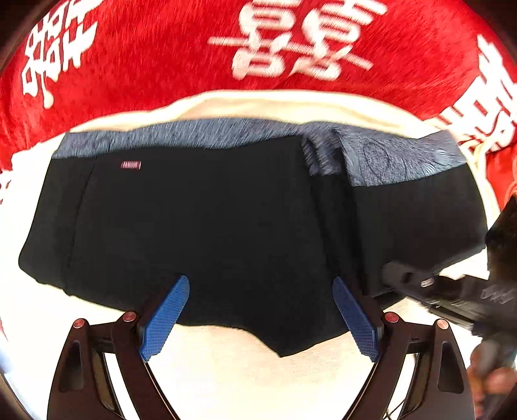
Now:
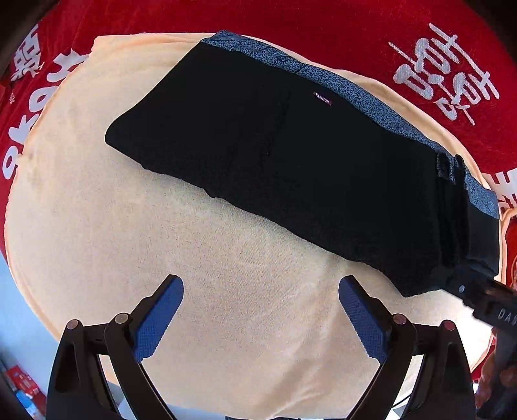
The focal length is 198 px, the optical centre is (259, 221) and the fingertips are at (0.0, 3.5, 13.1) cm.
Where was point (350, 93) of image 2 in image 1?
[163, 137]
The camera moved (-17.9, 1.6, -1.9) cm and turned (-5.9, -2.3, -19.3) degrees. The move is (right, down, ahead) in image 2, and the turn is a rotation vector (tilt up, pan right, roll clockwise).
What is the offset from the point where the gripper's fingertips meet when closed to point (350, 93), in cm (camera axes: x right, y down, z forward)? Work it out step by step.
Same point in image 1: (163, 137)
Lens distortion: too large to triangulate
Depth: about 17.8 cm
Right of the camera: about 10.7 cm
Down from the camera: about -15.0 cm
From the fingertips = (right, down, depth) - fingertips = (10.7, -15.0, 17.8) - (0.0, 3.5, 13.1) = (10.7, -18.5, 4.7) cm
Would the fingertips close on that exact spot? no
